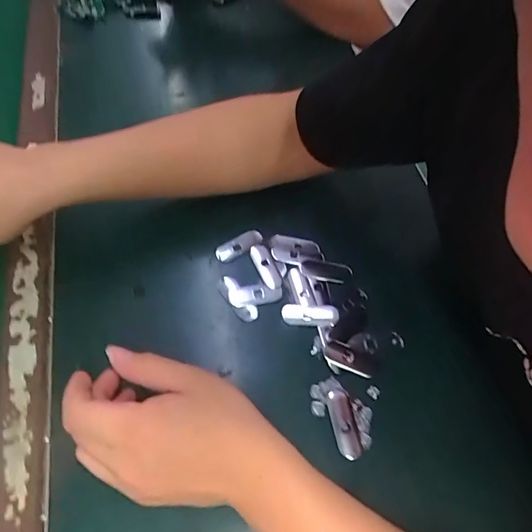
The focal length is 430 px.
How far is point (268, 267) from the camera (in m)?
0.415
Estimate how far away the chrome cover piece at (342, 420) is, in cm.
34.1
